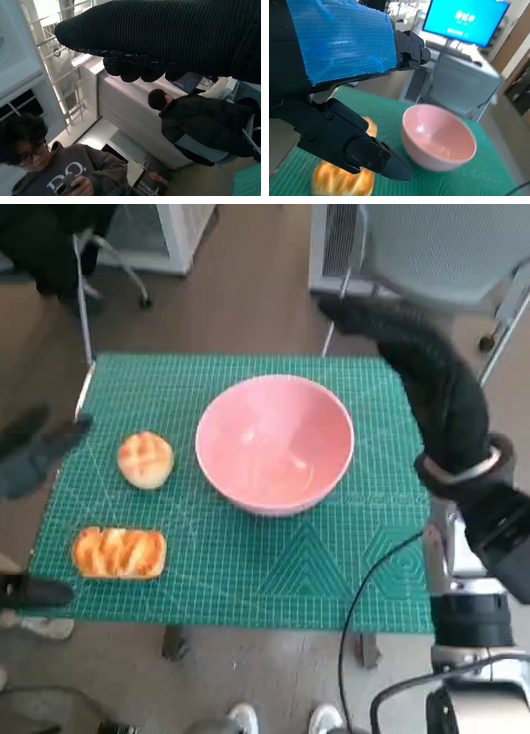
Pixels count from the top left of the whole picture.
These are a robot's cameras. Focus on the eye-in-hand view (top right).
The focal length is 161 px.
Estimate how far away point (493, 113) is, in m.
2.332
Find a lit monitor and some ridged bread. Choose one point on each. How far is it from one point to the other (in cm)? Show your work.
Lit monitor: at (466, 21), depth ~ 104.5 cm
Ridged bread: at (342, 181), depth ~ 27.0 cm
Offset in the image plane ~ 85.0 cm
Depth offset = 104.5 - 27.0 = 77.5 cm
Total distance = sqrt(offset in the image plane**2 + depth offset**2) = sqrt(85.0**2 + 77.5**2) = 115.0 cm
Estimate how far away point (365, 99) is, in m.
0.566
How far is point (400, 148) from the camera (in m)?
0.432
